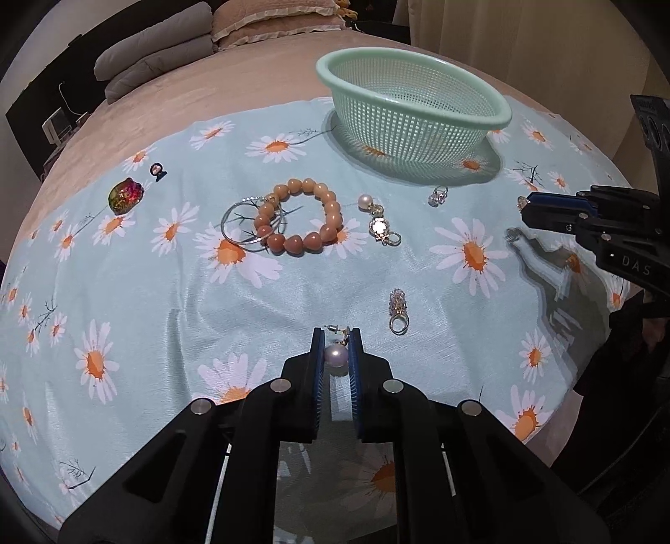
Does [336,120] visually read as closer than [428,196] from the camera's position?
No

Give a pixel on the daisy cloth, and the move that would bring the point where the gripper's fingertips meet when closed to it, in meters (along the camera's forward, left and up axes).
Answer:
(125, 293), offset (0.025, 0.165, 0.018)

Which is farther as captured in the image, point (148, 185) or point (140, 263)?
point (148, 185)

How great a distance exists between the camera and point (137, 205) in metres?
0.215

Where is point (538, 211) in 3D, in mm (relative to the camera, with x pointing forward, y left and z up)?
(133, -141, 42)

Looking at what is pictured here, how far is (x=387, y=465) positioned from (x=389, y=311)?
0.309 ft

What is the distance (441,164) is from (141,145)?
42.2cm

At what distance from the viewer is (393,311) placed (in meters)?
0.152

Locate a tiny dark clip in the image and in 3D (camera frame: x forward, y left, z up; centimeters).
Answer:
(157, 172), at (22.2, 19.6, 11.2)

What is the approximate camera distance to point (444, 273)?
0.534 feet

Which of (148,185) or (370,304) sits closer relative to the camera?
(370,304)

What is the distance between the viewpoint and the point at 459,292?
156 mm

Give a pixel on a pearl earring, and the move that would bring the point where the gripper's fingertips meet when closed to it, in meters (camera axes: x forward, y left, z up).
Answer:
(336, 356), offset (-0.017, -0.001, -0.003)

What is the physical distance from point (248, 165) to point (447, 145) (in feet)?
0.602

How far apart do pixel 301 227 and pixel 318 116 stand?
7.30 inches

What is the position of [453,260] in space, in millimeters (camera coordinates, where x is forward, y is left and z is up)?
(167, -84, 8)

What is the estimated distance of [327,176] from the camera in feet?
0.704

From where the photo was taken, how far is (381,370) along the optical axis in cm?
9.0

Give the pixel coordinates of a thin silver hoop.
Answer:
(251, 226)

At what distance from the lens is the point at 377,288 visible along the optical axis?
0.522ft

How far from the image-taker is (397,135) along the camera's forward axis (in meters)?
0.194
